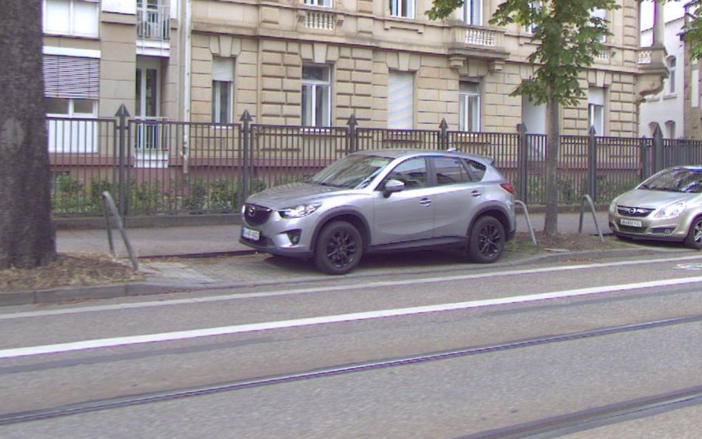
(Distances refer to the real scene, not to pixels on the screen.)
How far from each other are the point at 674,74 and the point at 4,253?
41.2 m

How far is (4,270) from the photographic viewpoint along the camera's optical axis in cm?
806

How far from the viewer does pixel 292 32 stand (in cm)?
2113

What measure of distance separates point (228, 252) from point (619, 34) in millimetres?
23273

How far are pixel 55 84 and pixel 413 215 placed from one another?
11.6 meters

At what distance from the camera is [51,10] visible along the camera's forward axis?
17.6 m

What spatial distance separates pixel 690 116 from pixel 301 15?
27.3 metres

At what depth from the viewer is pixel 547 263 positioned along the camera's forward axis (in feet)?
37.1

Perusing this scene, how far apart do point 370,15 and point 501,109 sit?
20.6 ft

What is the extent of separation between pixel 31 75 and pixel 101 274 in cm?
238

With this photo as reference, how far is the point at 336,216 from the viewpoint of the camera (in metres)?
10.3

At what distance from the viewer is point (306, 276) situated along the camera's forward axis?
382 inches

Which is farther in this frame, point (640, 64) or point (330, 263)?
point (640, 64)

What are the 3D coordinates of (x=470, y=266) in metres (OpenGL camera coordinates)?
(1.72, -0.64, -11.00)

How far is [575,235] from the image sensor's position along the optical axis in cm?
1317

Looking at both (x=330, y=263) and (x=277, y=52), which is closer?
(x=330, y=263)

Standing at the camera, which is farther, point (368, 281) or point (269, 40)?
point (269, 40)

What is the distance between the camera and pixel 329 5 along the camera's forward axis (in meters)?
21.9

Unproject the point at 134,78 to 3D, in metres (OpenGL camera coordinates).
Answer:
(-6.83, 4.25, -22.07)

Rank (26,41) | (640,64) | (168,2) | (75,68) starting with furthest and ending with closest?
(640,64) → (168,2) → (75,68) → (26,41)

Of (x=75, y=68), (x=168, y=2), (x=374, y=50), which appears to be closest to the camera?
(x=75, y=68)

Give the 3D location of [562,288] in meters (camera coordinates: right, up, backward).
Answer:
(2.42, -0.75, -8.87)

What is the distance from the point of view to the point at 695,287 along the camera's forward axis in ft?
29.3
